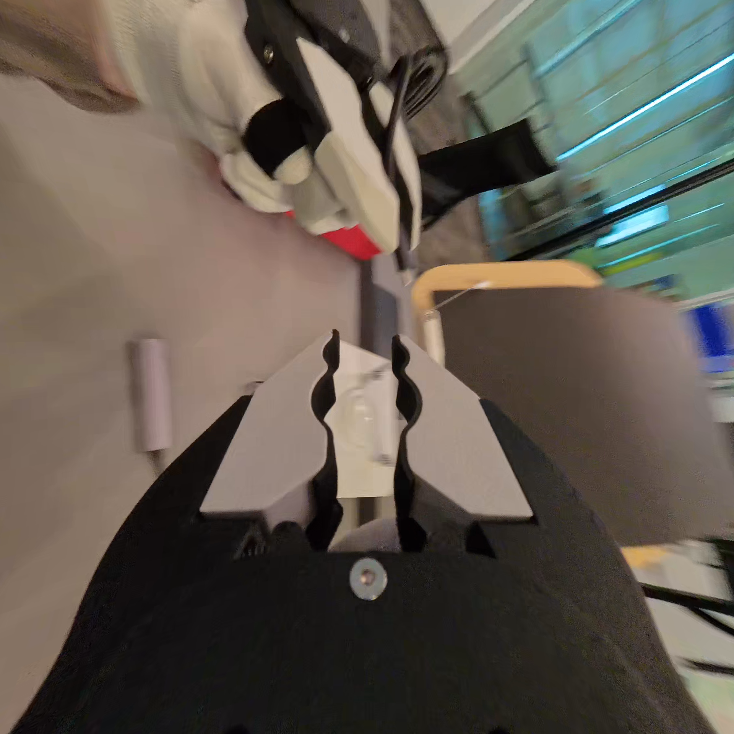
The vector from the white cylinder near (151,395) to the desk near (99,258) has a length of 13.5 centimeters.
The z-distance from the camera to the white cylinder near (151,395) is 28.9 centimeters.
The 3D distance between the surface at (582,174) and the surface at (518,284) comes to 629.2 centimeters.
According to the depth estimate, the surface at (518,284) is 37.8 centimeters from the camera.
